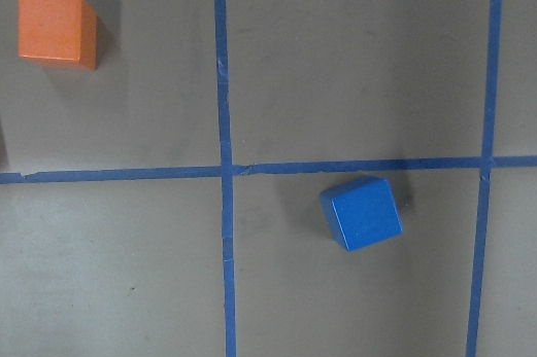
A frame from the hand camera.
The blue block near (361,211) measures 5.4 cm across.
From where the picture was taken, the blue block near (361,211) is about 39.7 cm away.
